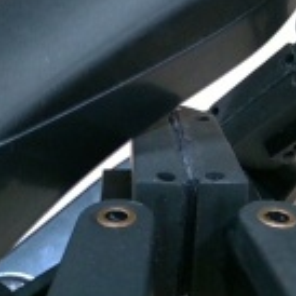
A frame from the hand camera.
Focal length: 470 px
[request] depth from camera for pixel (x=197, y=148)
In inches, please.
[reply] ~3 in
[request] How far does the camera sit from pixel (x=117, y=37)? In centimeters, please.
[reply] ~7 cm
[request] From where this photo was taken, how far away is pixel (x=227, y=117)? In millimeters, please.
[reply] ~141 mm
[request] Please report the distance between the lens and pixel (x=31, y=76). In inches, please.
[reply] ~3 in
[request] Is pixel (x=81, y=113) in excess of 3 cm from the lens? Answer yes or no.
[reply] yes
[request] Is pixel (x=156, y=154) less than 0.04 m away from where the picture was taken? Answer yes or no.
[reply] no
